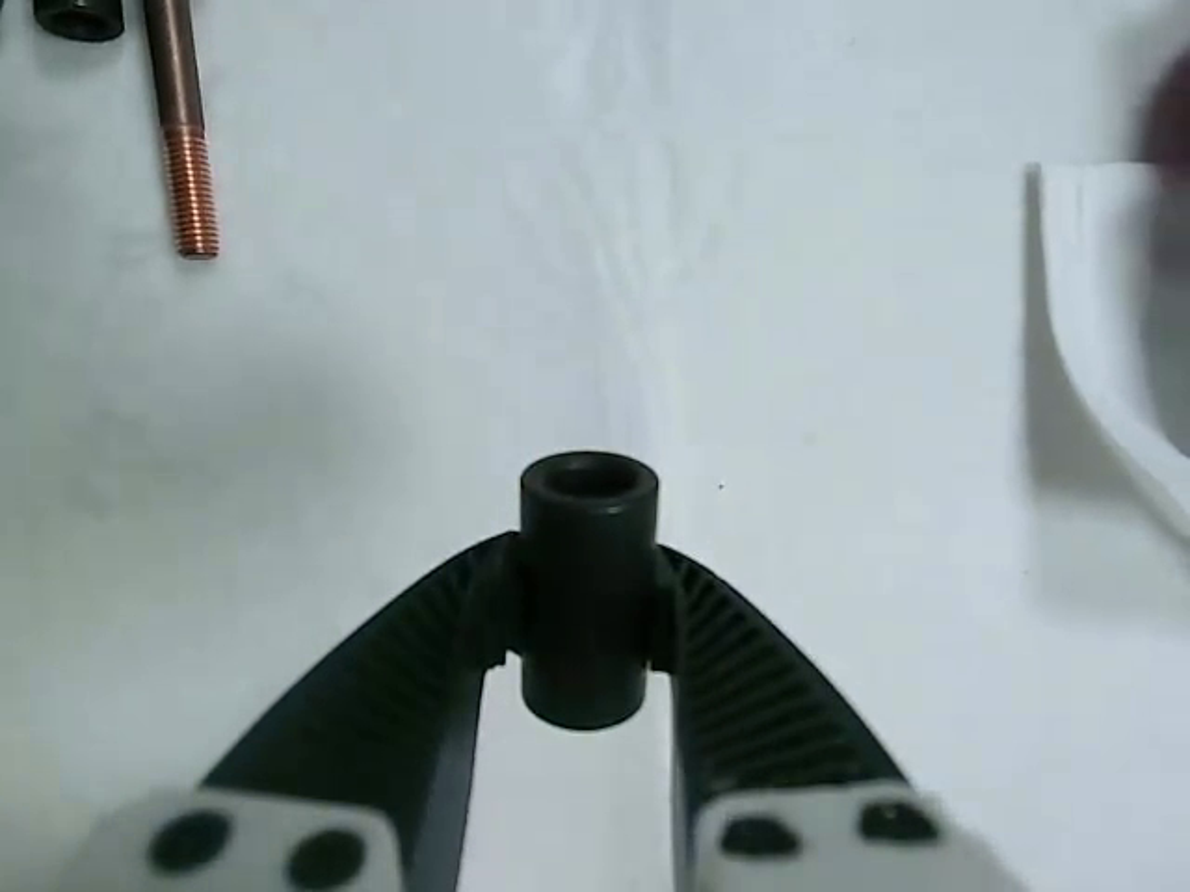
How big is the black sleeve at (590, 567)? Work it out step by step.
Physical size ≈ 4.4 cm
Endpoints: (589, 729), (592, 452)
Size in the image = √((592 - 589)² + (729 - 452)²) = 277 px
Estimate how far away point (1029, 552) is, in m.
0.230
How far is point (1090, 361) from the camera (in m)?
0.231
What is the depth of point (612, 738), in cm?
21.4
